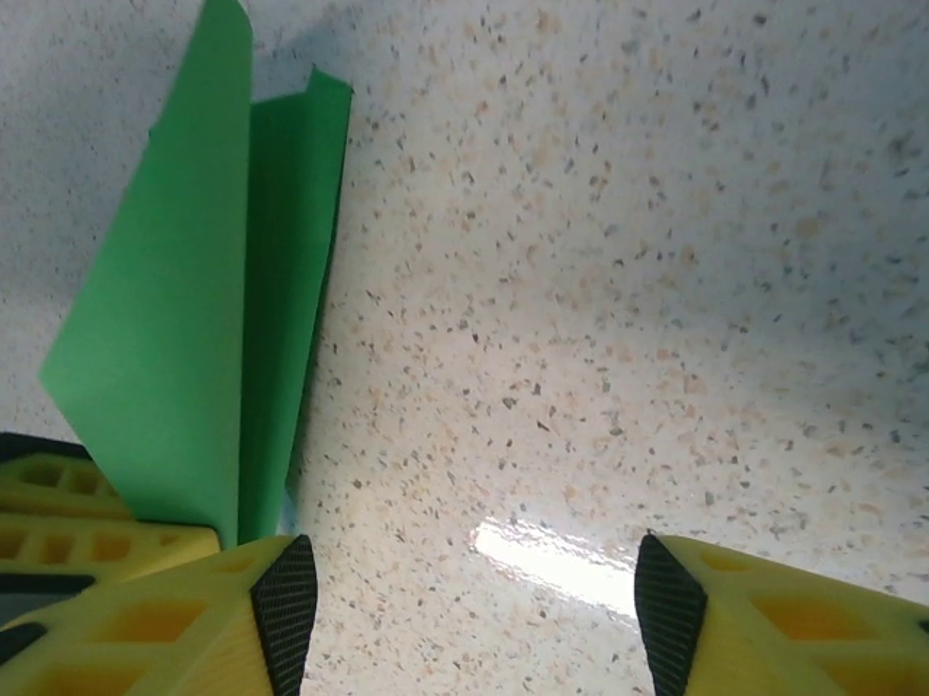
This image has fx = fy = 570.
Prompt: Across and up/down, how far is the green paper at [190, 334] from where the TCP is pointing?
Response: left by 71 mm, up by 13 mm

Prompt: how far in front of the tool tip is the green paper at [190, 334], along the approach
Response: about 62 mm

